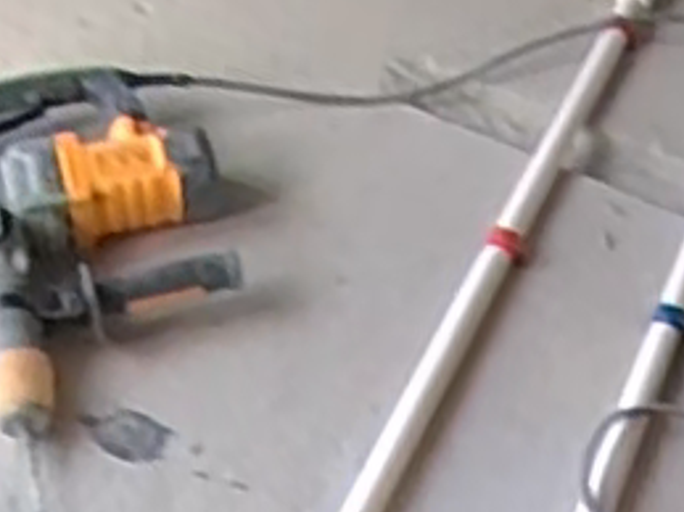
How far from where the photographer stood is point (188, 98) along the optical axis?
1.419m

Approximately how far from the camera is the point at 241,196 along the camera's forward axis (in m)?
1.381

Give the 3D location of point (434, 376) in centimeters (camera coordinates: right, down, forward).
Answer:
(7.8, 10.0, 125.0)

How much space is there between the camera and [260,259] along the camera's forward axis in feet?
4.325

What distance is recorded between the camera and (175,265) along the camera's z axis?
1284mm

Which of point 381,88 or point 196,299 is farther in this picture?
point 381,88

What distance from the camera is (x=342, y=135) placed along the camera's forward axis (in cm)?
147.3

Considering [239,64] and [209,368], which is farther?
[239,64]

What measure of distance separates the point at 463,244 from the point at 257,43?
0.332 m

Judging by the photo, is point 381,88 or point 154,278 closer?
point 154,278

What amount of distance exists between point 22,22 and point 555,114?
0.566m

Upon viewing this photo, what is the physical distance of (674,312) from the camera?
51.27 inches

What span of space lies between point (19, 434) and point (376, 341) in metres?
0.311

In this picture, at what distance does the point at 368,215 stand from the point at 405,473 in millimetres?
298

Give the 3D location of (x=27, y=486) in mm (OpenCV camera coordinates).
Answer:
(-247, 181, 1182)

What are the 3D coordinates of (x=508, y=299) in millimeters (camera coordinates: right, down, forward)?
(148, 38, 1316)

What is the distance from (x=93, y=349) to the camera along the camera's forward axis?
4.086ft

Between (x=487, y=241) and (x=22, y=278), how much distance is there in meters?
0.419

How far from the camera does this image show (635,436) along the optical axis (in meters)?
1.231

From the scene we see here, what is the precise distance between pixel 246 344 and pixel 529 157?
38.5cm

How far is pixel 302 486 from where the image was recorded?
121.6cm
